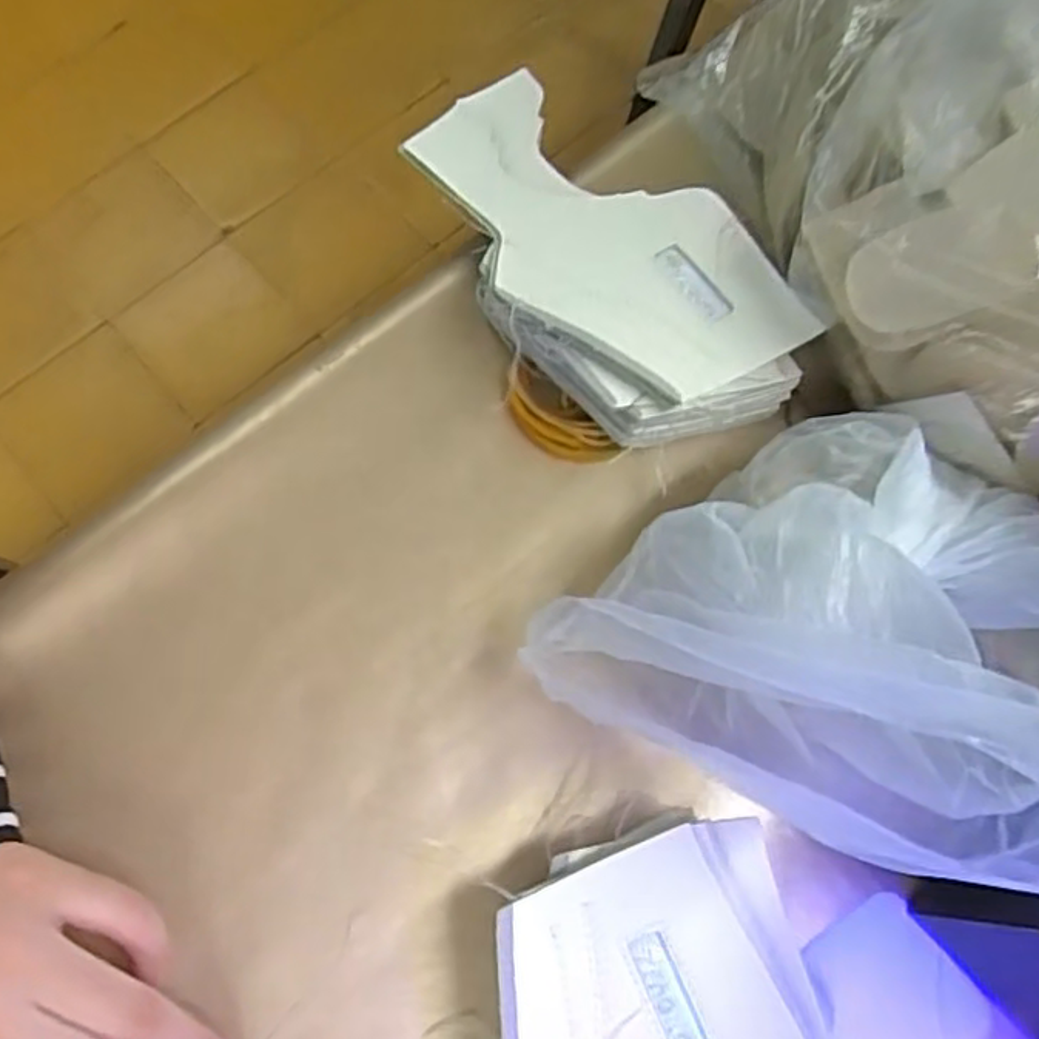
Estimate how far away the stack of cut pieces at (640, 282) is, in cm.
34.7
